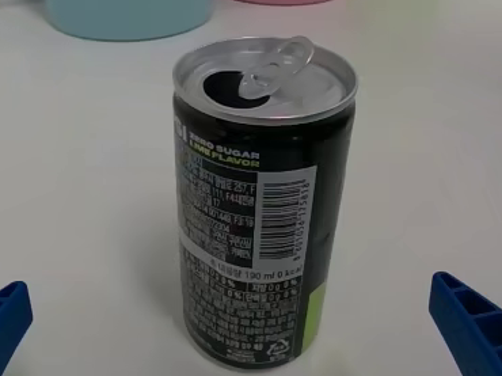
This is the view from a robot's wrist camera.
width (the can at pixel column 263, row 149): 5 cm
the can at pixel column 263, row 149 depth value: 13 cm
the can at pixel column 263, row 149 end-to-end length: 11 cm
